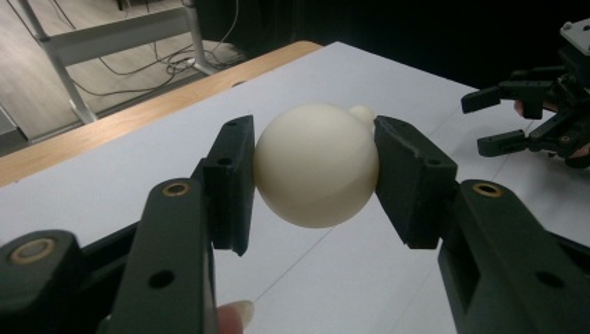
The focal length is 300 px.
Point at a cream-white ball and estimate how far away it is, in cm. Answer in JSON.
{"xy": [316, 157], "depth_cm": 9.9}
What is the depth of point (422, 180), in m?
0.08
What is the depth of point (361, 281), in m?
0.26
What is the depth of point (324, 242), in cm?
28.6
